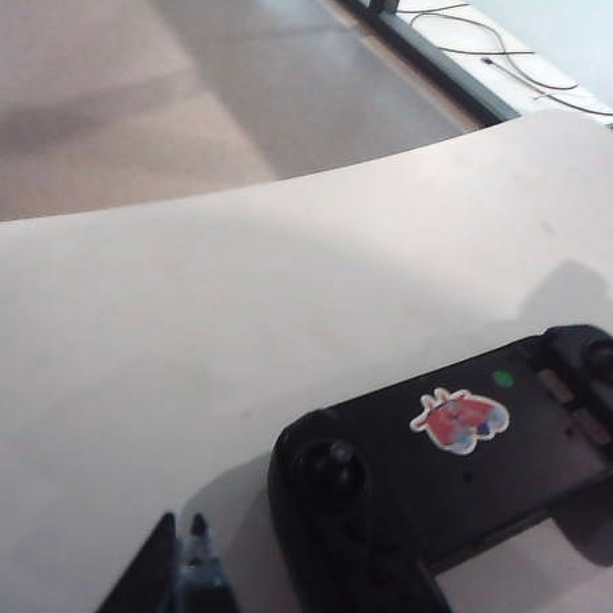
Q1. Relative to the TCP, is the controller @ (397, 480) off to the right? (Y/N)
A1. Y

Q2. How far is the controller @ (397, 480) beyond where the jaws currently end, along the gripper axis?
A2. 0.131 m in the pointing direction.

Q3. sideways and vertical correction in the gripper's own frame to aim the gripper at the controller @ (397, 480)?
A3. Move the gripper 0.078 m right and 0.123 m down.

